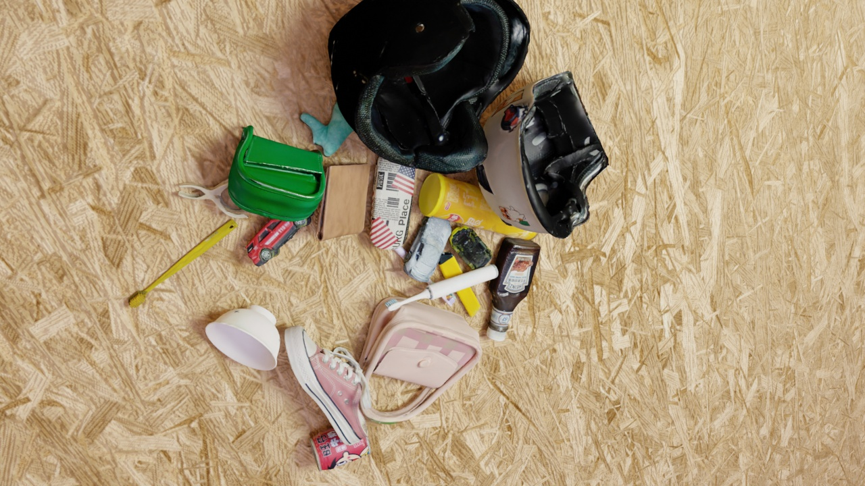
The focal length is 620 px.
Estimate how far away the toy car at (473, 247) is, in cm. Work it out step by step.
Edges: (454, 228), (485, 265)
True size: about 8.4 cm
Size in pixels = sqrt((485 - 454)^2 + (265 - 228)^2) = 48 px
Distance = focal length * true size / size in pixels = 620 * 8.4 / 48 = 108.5 cm
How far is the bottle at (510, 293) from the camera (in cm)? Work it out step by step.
Edges: (522, 239), (493, 340)
True size: about 19.3 cm
Size in pixels = sqrt((522 - 493)^2 + (340 - 239)^2) = 105 px
Distance = focal length * true size / size in pixels = 620 * 19.3 / 105 = 114.0 cm
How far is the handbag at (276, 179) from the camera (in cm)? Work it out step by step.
Edges: (232, 163), (323, 193)
True size: about 13.5 cm
Size in pixels = sqrt((323 - 232)^2 + (193 - 163)^2) = 96 px
Distance = focal length * true size / size in pixels = 620 * 13.5 / 96 = 87.2 cm
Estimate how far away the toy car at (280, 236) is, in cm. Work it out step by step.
Edges: (258, 266), (308, 217)
True size: about 10.5 cm
Size in pixels = sqrt((308 - 258)^2 + (266 - 217)^2) = 70 px
Distance = focal length * true size / size in pixels = 620 * 10.5 / 70 = 93.0 cm
